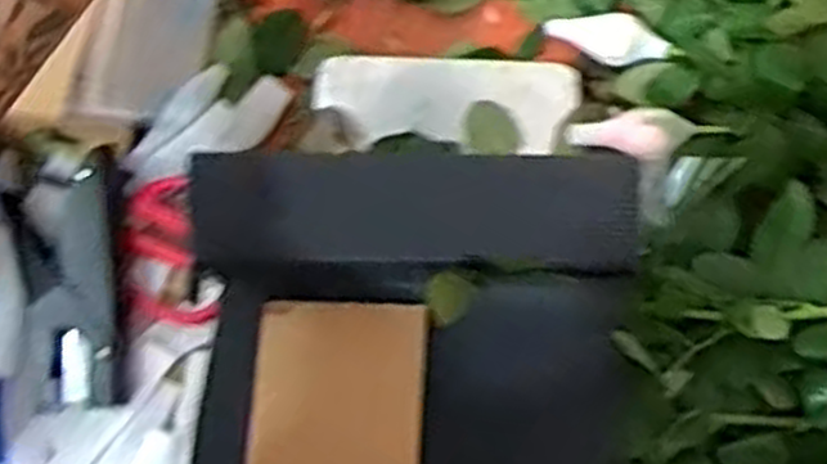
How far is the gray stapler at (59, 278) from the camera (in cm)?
61.1
